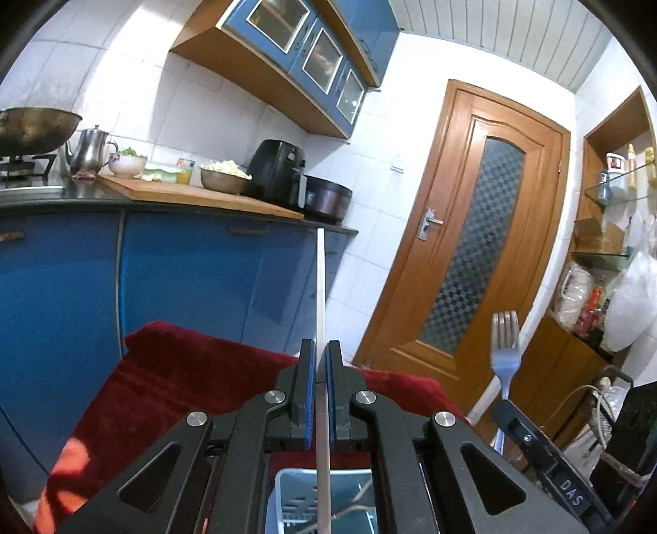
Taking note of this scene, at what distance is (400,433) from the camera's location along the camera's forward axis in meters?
0.061

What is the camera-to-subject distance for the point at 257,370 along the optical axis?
1.187 feet

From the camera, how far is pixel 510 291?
3.694ft

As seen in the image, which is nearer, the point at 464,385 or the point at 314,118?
the point at 314,118

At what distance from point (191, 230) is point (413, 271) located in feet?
3.803

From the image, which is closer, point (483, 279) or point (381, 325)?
point (483, 279)

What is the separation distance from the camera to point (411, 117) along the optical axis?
121.0cm

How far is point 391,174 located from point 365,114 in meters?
0.443

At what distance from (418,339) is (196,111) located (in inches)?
63.44

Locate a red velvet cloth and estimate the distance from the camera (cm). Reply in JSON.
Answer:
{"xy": [185, 370], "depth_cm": 29.8}

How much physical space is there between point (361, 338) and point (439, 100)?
5.119ft

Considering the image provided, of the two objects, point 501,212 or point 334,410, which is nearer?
point 334,410

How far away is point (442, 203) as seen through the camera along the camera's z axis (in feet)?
4.038

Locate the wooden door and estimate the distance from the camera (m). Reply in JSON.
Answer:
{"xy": [472, 247], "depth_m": 1.200}

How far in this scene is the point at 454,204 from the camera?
3.954ft

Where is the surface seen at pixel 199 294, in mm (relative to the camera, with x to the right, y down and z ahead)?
(-321, 35, 606)

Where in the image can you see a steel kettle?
[90,150]

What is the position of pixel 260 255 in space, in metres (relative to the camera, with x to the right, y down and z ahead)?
(-0.197, -0.082, 0.782)

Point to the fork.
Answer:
(506,349)

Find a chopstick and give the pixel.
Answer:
(320, 288)

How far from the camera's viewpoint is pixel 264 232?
0.742 meters

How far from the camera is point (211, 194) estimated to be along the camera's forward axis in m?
0.601
